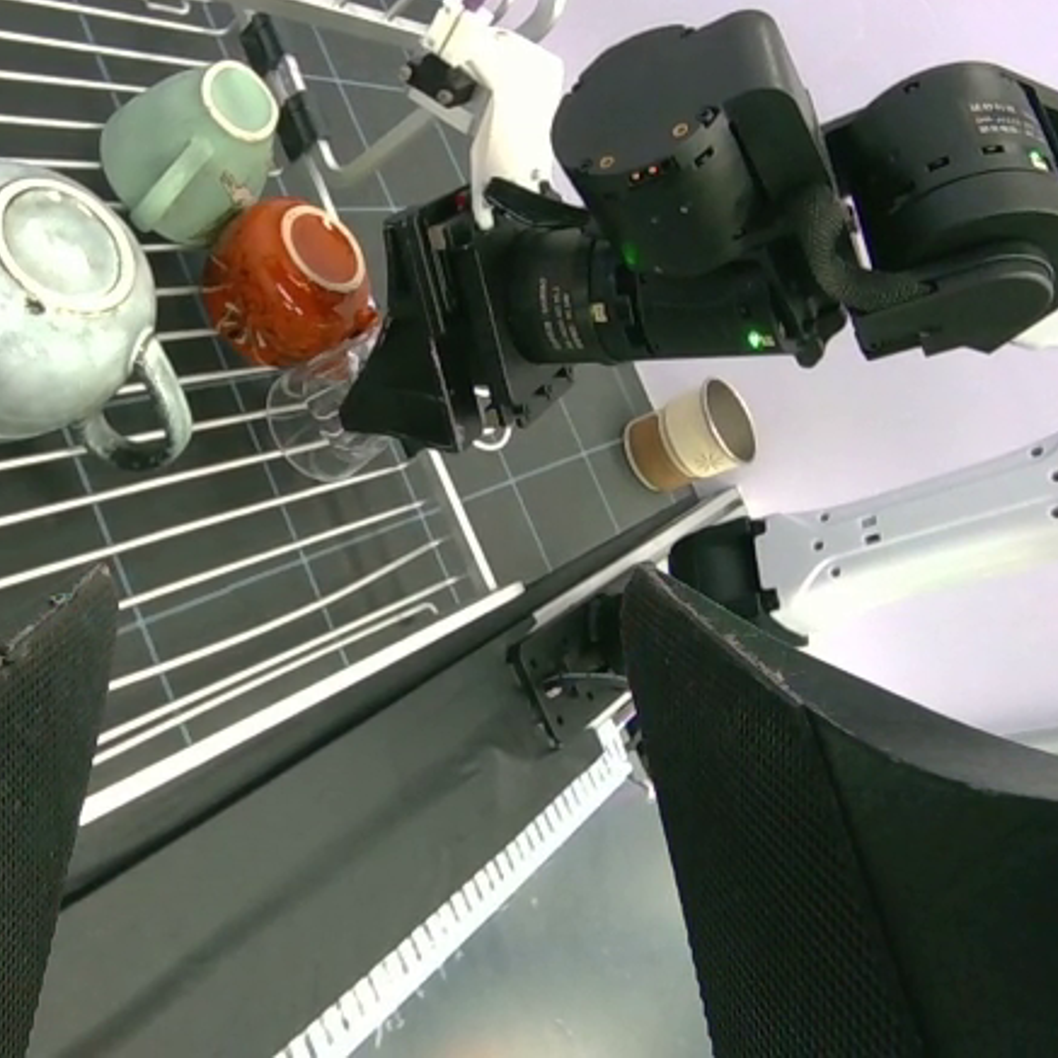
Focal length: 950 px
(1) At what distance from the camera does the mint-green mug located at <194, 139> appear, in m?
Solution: I'd say 0.444 m.
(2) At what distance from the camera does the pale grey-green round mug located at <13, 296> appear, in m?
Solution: I'd say 0.311 m.
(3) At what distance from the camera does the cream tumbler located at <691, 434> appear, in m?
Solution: I'd say 0.752 m.
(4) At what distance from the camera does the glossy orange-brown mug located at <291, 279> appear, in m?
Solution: I'd say 0.447 m.
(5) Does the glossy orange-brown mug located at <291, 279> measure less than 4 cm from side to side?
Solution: No.
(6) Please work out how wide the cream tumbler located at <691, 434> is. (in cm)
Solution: Looks like 6.8 cm.
